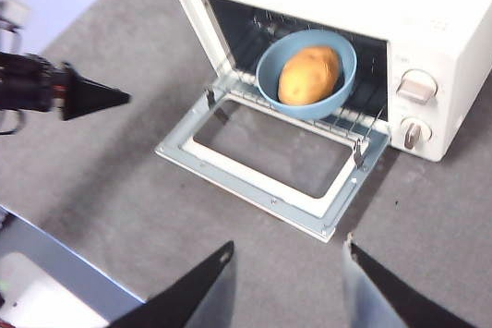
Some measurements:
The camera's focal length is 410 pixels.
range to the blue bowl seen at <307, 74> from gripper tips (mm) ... 370
